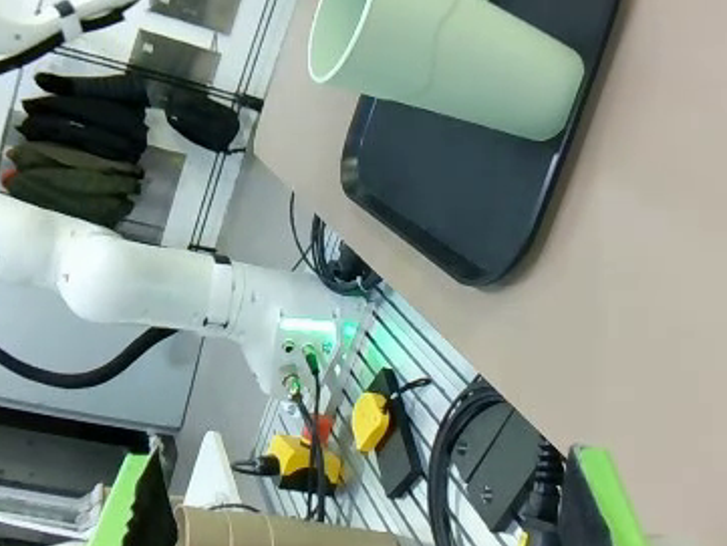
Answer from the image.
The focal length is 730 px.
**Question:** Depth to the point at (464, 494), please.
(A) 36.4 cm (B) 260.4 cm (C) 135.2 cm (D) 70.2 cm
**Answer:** D

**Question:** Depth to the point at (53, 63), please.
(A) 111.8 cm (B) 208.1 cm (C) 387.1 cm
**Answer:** C

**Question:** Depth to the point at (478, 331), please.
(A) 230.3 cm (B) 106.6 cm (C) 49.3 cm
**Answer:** C

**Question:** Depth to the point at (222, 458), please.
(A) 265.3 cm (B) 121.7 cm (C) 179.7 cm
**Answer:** B

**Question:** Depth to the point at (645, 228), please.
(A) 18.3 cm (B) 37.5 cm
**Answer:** B

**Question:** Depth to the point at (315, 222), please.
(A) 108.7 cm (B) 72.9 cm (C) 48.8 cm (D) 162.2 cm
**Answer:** A

